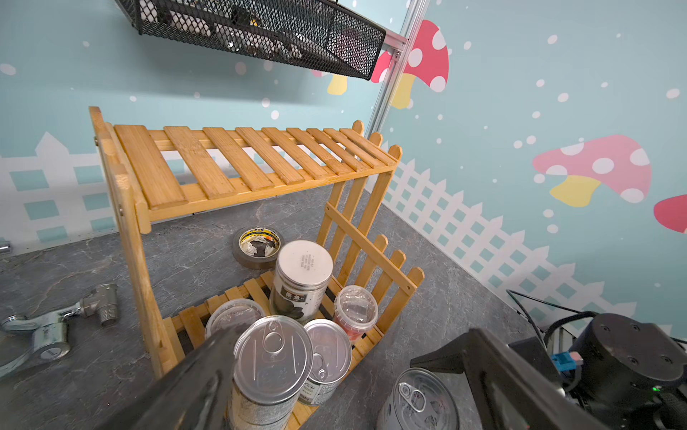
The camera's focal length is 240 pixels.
farther object (the spot at pixel column 152, row 400 | the spot at pixel column 584, row 248) ... spot at pixel column 584, row 248
closer to viewer the spot at pixel column 490, row 241 vs the spot at pixel column 166, row 54 ... spot at pixel column 166, row 54
lens-to-spot at pixel column 382, row 247 distance (mm) ... 382
the spot at pixel column 505, row 90 depth value (mm) ... 601
the spot at pixel column 505, row 90 to the spot at pixel column 166, row 54 dist (mm) ... 722
the spot at pixel column 417, row 392 z-depth (mm) ... 292
distance from the spot at pixel column 584, row 248 to the spot at pixel column 490, row 241 (mm) ... 196
Euclidean distance the spot at pixel column 152, row 400 to the spot at pixel column 417, row 392 (mm) ... 313
